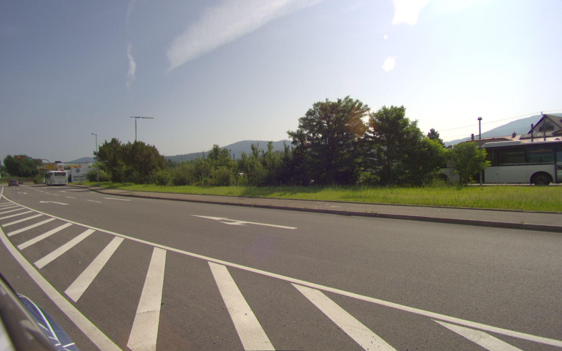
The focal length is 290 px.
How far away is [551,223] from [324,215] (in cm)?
647

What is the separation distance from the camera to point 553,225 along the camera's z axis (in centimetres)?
746

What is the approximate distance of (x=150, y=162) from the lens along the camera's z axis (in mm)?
36969

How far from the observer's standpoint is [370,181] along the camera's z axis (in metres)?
23.4

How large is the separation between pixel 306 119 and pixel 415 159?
8484 millimetres

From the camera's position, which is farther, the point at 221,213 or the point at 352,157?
the point at 352,157

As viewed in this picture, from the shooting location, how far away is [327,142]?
2229 cm

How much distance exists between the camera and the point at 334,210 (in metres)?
11.5

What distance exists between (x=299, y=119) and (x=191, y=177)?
526 inches

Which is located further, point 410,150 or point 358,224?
point 410,150

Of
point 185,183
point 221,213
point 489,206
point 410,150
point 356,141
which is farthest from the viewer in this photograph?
point 185,183

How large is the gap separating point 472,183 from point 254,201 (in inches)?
572

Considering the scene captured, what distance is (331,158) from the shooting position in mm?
22830

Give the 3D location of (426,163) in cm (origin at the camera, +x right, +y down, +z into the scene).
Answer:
(1009, -71, 1961)

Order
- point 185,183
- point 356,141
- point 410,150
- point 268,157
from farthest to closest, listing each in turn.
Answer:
point 185,183 > point 268,157 > point 356,141 > point 410,150

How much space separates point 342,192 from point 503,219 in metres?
8.66

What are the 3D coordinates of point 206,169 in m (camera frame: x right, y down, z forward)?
(-7.16, -0.51, 29.67)

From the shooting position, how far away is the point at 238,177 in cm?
3293

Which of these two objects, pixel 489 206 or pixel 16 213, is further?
pixel 16 213

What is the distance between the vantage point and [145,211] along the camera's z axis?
1321 centimetres

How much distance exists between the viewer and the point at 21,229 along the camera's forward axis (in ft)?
29.6

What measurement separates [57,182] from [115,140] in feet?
70.9

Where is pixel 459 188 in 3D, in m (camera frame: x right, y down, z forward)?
(10.16, 0.74, 16.26)
